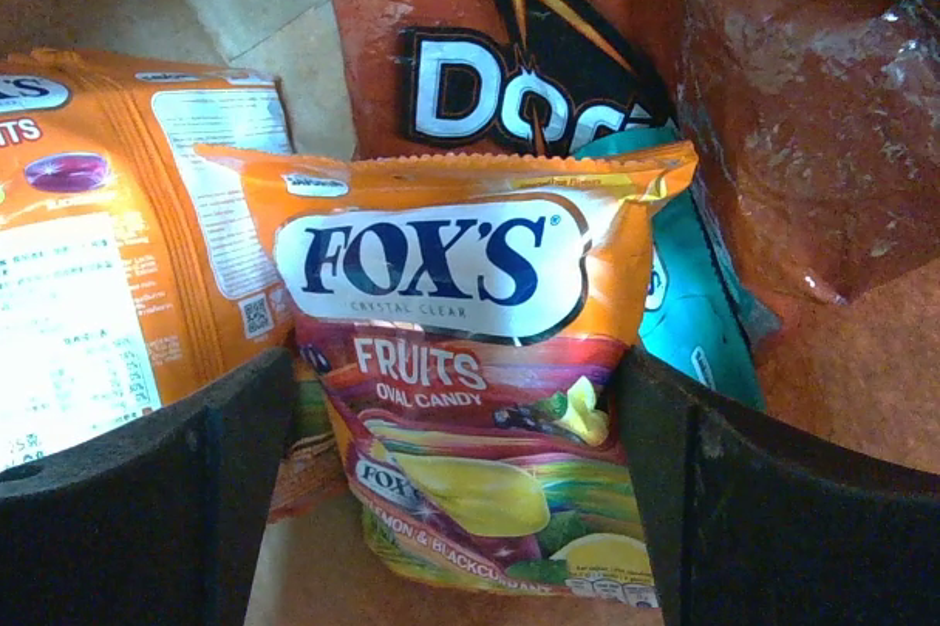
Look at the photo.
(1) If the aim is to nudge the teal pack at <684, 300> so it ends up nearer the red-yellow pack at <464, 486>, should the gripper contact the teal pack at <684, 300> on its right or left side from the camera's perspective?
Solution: right
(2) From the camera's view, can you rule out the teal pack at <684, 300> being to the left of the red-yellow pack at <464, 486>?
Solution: yes
